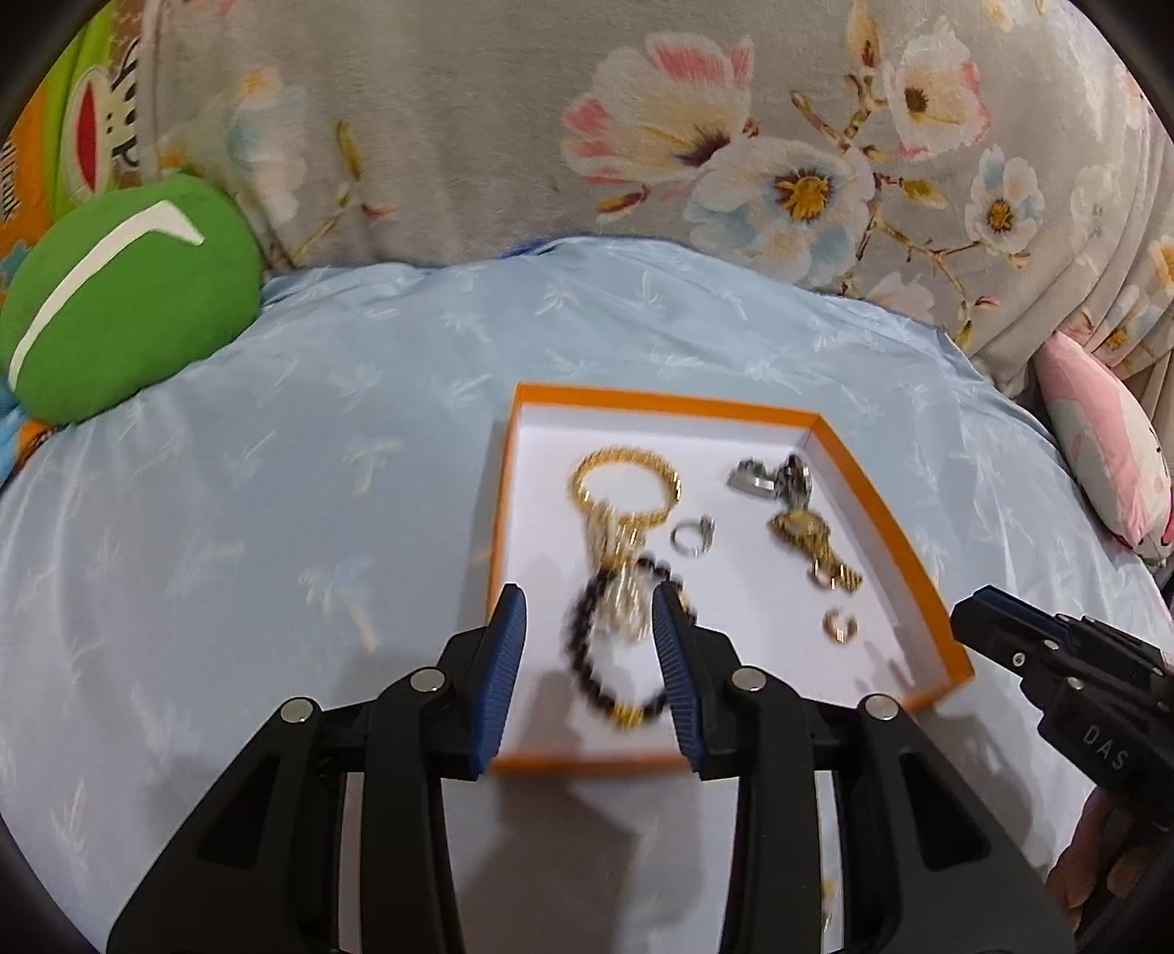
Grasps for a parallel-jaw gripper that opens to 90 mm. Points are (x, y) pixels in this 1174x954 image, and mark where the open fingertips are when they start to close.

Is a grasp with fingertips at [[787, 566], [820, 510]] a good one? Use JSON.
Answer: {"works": true}

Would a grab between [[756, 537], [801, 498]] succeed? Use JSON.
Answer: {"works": false, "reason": "slips"}

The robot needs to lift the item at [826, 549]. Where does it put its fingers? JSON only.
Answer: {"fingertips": [[788, 566], [833, 525]]}

